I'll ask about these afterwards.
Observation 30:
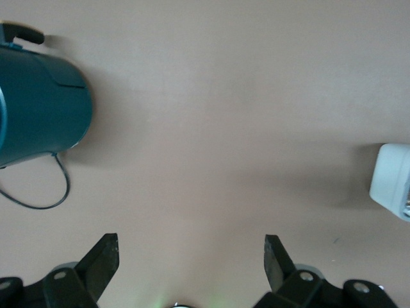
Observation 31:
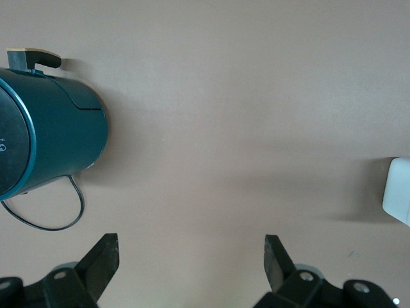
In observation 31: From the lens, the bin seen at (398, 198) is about 56 cm away.
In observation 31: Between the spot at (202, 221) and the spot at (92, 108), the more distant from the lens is the spot at (202, 221).
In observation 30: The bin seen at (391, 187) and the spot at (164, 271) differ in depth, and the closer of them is the bin seen at (391, 187).
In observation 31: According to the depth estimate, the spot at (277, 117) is 59 cm from the camera.
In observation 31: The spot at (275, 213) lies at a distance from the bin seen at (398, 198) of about 27 cm.
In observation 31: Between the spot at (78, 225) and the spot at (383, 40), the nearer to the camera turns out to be the spot at (383, 40).
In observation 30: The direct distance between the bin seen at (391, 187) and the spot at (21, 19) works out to 91 cm.
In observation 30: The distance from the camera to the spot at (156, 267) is 68 cm.
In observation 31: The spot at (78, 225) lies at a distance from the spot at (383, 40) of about 87 cm.
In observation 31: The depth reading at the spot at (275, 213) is 63 cm.
